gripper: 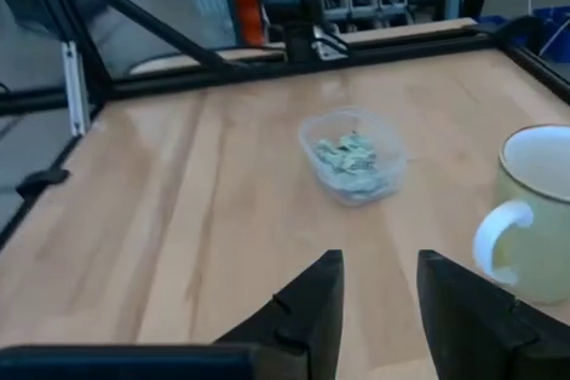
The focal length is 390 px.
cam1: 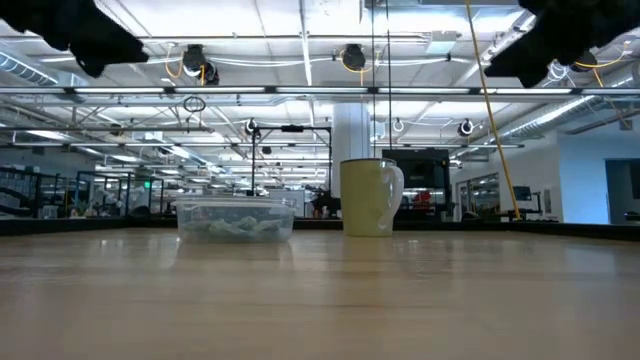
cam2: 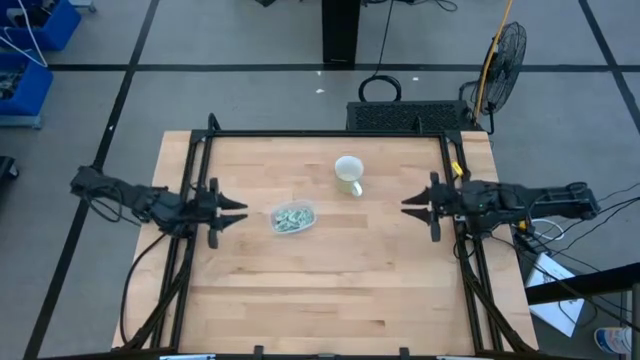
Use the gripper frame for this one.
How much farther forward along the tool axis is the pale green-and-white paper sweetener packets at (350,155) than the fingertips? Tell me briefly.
37.7 cm.
